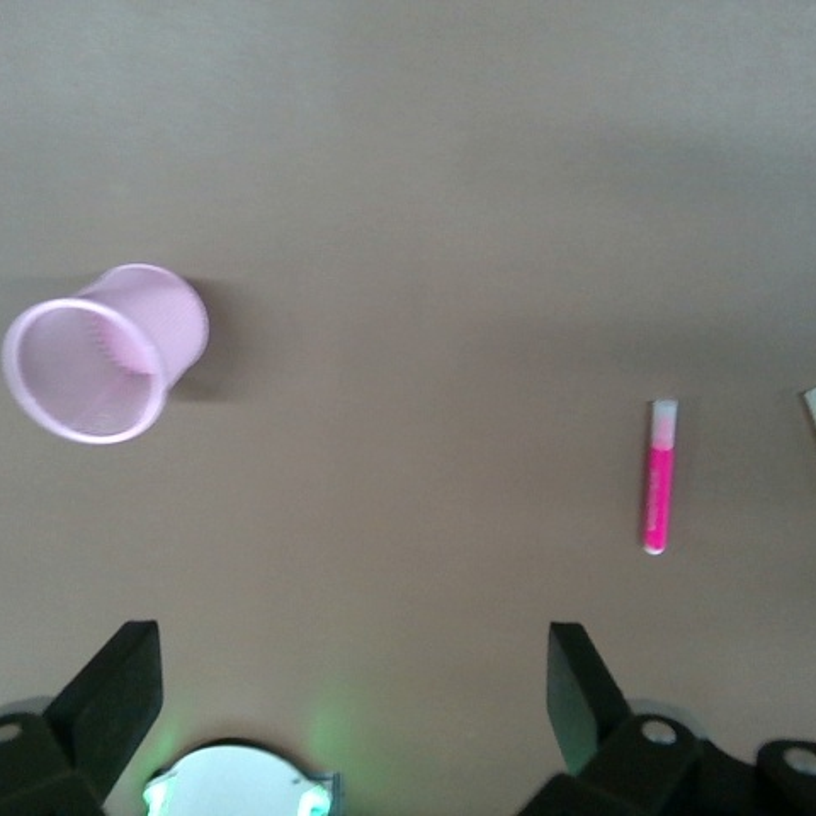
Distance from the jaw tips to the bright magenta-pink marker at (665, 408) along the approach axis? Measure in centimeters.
Around 30.6 cm to go.
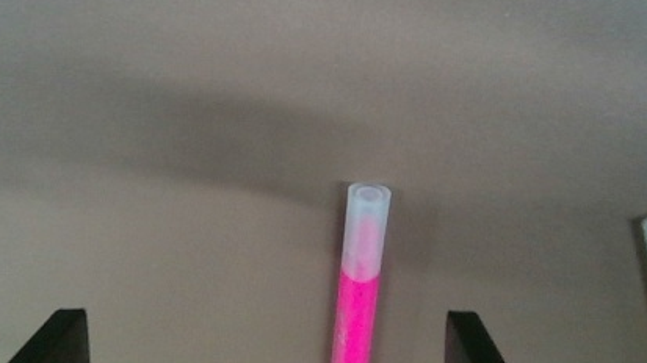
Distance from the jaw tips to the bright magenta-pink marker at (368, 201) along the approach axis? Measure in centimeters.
Around 5.2 cm to go.
